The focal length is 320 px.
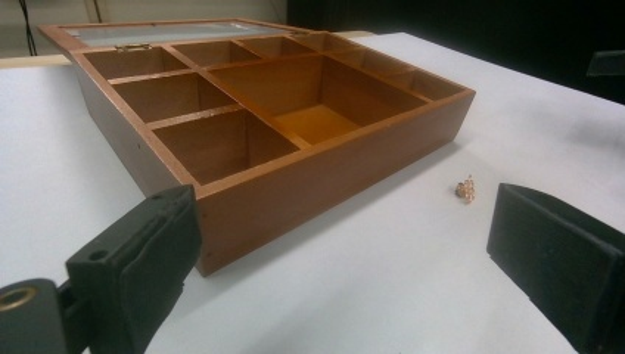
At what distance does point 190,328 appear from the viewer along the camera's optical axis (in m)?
0.134

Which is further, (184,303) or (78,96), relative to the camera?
(78,96)

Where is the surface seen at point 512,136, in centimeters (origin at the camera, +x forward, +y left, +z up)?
(33.4, -21.2, 4.2)

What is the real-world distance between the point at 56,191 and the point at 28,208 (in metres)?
0.016

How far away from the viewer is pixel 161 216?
2.68 inches

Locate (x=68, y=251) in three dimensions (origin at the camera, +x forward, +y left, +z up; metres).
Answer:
(0.156, 0.119, -0.037)

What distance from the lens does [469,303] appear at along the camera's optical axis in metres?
0.163

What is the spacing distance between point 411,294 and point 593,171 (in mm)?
262

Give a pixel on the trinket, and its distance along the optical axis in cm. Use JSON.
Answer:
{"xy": [466, 191], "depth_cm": 23.1}

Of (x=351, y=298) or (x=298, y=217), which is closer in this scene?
(x=351, y=298)

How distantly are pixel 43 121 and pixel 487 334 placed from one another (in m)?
0.326

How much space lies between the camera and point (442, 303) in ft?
0.528

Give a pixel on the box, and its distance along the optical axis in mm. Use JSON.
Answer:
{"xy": [280, 126], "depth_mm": 181}

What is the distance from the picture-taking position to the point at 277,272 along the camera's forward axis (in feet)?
0.531

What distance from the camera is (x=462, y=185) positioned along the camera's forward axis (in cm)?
23.4

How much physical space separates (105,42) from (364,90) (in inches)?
11.19

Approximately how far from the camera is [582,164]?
30.6cm

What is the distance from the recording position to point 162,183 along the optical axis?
0.497 ft

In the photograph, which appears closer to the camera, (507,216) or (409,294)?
(507,216)
